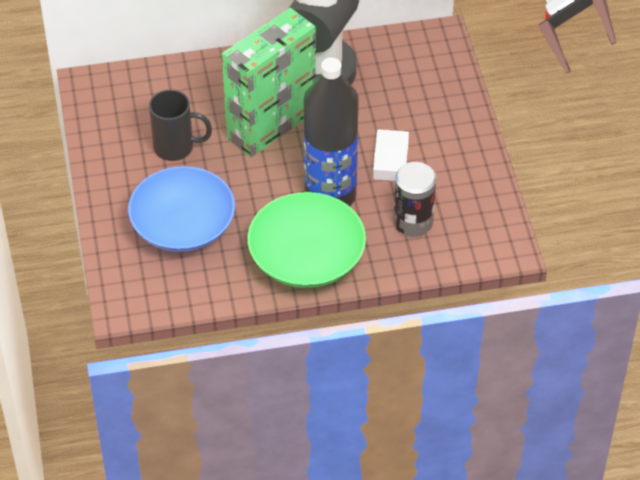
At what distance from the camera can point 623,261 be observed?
4160mm

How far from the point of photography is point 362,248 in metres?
3.10

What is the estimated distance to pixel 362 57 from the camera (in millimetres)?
3437

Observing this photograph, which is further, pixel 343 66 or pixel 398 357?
pixel 343 66

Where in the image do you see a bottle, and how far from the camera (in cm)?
(331,135), 306.0 cm

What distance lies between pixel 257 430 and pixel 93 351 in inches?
53.12

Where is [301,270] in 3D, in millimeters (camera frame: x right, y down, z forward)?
(-30, 50, 3132)

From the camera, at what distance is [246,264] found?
3145 millimetres

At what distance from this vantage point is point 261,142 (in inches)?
129.24

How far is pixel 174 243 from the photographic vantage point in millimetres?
3166

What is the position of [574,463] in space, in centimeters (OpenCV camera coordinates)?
(39.2, 34.4, 295.7)

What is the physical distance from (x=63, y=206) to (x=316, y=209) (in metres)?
1.21

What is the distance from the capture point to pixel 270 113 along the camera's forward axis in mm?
3248

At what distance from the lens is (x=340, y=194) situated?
10.429 feet

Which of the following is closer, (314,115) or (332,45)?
(314,115)

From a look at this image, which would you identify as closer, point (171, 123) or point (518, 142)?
point (171, 123)

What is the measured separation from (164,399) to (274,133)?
80.0 centimetres

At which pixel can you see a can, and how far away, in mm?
[414,199], 3098 mm

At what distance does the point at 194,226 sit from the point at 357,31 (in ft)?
1.75
